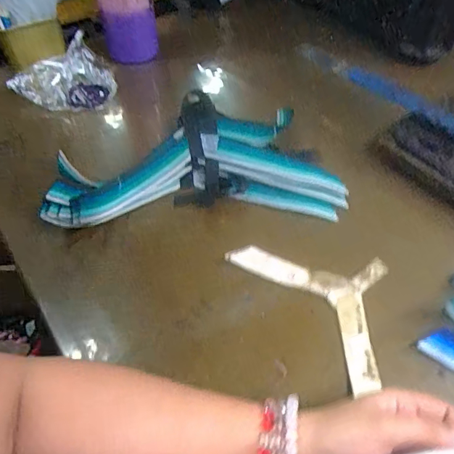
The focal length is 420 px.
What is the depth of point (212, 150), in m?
0.520
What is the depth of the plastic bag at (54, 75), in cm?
67.6
